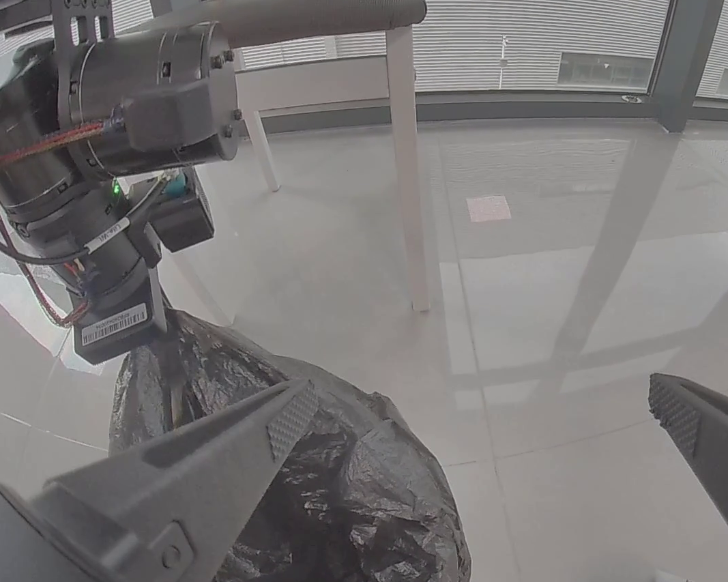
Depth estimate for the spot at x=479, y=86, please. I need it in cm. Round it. 92 centimetres.
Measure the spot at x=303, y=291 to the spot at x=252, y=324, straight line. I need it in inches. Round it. 4 inches.
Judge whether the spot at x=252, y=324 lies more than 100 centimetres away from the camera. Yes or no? No.
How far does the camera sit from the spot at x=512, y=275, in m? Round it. 0.58 metres.
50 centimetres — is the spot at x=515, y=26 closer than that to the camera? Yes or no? No.
